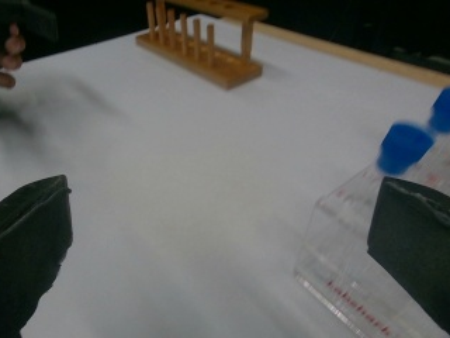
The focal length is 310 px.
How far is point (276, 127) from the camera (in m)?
0.337
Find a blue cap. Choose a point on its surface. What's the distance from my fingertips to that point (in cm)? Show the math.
Where the fingertips would meet: at (212, 192), depth ~ 11.2 cm
Blue cap: at (408, 141), depth ~ 12.2 cm
Forward = object depth - fingertip depth = 12.2 - 11.2 = 1.0 cm
Right of the fingertips ~ 8.0 cm
Down from the fingertips ~ -1.9 cm
Straight-line distance = sqrt(forward**2 + right**2 + down**2) = sqrt(1.0**2 + 8.0**2 + (-1.9)**2) = 8.3 cm
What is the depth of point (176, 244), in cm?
23.0
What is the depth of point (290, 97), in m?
0.381
